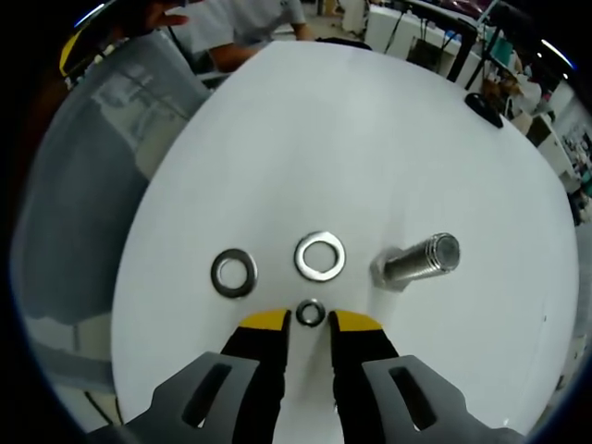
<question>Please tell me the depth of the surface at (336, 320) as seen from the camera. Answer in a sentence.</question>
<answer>From where the picture was taken, the surface at (336, 320) is about 9.5 cm away.</answer>
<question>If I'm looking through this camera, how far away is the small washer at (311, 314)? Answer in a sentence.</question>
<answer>In this image, the depth of the small washer at (311, 314) is roughly 12.0 cm.</answer>
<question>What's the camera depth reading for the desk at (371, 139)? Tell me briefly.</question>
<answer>The desk at (371, 139) sits 16.8 cm from the camera.</answer>
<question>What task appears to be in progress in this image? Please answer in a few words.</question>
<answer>Picking up a small metal ring</answer>
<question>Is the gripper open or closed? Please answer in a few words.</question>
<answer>Partly open, with a narrow gap</answer>
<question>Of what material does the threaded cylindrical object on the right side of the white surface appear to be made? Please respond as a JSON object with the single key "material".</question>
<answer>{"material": "metal"}</answer>
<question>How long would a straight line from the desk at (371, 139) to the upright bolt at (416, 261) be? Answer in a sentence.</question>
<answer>The actual distance between the desk at (371, 139) and the upright bolt at (416, 261) is close to 13.3 cm.</answer>
